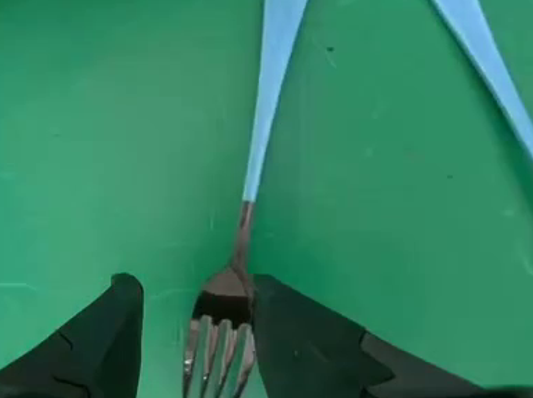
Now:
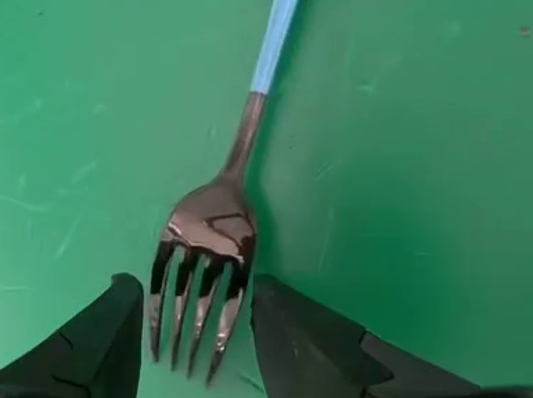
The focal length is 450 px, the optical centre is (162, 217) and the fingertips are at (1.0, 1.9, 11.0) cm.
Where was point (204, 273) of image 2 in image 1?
[224, 339]
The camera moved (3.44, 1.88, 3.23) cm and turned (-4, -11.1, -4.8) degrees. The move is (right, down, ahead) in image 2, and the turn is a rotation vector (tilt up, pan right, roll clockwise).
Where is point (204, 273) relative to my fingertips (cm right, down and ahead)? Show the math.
Match in image 1: (224, 339)
Lens distortion: small
Without the rotation = (224, 339) rotated by (4, 11.1, 4.8) degrees = (305, 319)
Parallax in x = 305 - 204 = 101 px
Pixels from centre = 305 - 162 = 143 px
Depth = (focal length · move right - pixels from centre · move ahead) / parallax = (450 · 3.44 - 143 · 3.23) / 101 = (1548 - 461.89) / 101 = 1086.11 / 101 = 10.8 cm
Right of the camera = (x - centre x) · depth / focal length = (204 - 162) · 10.8 / 450 = 1.0 cm
Down from the camera = (y - centre y) · depth / focal length = (273 - 217) · 10.8 / 450 = 1.3 cm
From the fingertips = (right, down, depth) - fingertips = (1.0, 1.3, 10.8) - (1.0, 1.9, 11.0) = (0.0, -0.6, -0.2) cm
Would the fingertips close on that exact spot? yes
